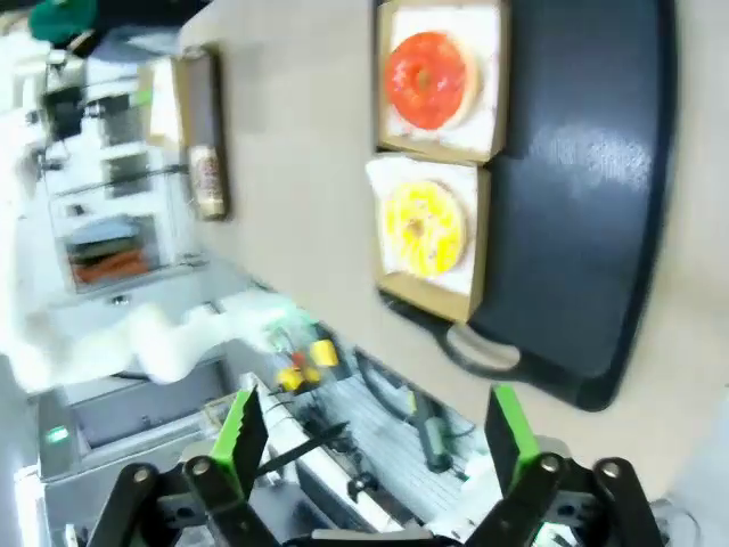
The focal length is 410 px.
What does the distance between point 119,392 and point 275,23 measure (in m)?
4.568

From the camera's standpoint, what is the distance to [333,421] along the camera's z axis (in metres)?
1.050

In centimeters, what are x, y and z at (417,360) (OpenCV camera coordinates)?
(6.5, 9.8, 50.4)

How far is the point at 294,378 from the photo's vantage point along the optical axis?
3.438 feet

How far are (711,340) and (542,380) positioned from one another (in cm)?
15.4

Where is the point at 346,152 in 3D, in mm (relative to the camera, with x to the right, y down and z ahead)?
(-23, -162, 499)

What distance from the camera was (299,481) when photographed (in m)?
1.249

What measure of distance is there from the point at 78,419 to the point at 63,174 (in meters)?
2.615

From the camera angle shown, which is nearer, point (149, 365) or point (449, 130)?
point (449, 130)

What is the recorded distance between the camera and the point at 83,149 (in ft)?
10.361

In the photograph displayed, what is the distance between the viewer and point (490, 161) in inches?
13.37

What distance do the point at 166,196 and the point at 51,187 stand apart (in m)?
1.229

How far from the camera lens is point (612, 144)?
0.251 metres

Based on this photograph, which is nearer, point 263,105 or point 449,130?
point 449,130

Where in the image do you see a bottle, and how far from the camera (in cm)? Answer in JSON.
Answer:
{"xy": [209, 170], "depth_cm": 81.5}

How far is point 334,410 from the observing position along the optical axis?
1.035 meters

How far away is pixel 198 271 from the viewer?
4258 mm

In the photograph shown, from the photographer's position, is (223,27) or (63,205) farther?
(63,205)
